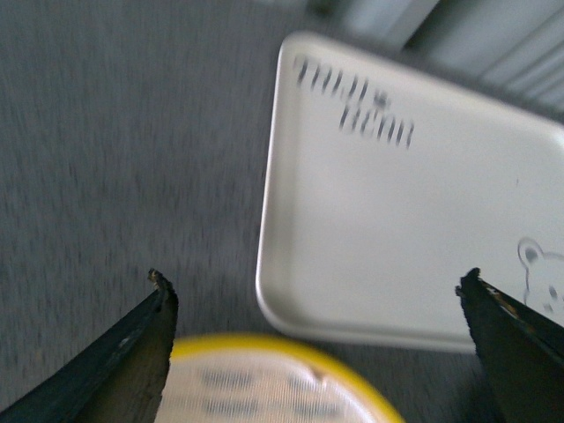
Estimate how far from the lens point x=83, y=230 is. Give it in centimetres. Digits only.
22.2
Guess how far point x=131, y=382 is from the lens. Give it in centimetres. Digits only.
7.4
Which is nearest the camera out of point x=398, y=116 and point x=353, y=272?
point x=353, y=272
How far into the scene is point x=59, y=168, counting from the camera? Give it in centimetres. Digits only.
23.4
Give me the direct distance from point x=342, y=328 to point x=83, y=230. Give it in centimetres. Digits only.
18.1
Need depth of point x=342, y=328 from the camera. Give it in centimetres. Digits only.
23.9
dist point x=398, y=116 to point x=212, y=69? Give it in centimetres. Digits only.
20.3
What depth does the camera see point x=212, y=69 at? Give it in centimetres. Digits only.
32.1
